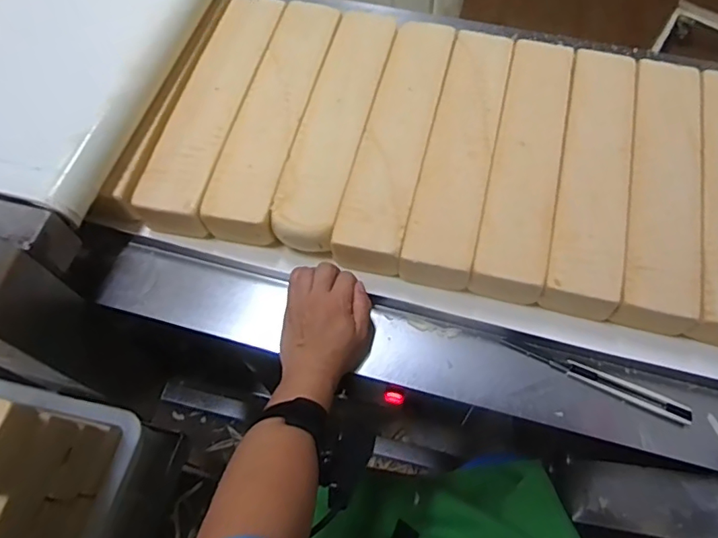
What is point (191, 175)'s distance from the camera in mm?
623

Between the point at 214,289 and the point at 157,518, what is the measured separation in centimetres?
36.0

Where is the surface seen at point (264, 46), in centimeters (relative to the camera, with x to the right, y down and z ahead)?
(-12.4, -29.4, 71.9)

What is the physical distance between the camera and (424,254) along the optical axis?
56.3cm

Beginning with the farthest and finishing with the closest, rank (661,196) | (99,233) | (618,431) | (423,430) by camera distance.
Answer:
1. (423,430)
2. (99,233)
3. (661,196)
4. (618,431)

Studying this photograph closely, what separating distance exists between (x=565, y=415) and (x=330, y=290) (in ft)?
0.883

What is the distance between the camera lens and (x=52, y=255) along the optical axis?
558 mm

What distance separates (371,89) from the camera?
0.678 m

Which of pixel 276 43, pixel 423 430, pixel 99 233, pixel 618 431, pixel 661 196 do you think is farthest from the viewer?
pixel 423 430

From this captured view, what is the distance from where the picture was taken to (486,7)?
7.225 ft

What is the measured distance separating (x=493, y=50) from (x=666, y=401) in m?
0.475

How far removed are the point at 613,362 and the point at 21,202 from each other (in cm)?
62.2

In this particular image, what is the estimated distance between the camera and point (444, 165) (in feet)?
2.025

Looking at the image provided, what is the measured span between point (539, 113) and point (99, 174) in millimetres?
513

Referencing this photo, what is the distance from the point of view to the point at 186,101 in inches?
26.36

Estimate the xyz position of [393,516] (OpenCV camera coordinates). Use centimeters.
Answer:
(4.6, 32.0, 69.1)

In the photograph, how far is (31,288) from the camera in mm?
535

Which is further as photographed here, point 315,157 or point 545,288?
point 315,157

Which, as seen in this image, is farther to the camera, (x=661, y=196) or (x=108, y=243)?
(x=108, y=243)

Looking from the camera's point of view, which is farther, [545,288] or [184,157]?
[184,157]

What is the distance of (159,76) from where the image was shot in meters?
0.670

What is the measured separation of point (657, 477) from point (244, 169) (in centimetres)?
60.9

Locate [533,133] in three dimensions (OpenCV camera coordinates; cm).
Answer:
(21.0, -16.3, 63.2)
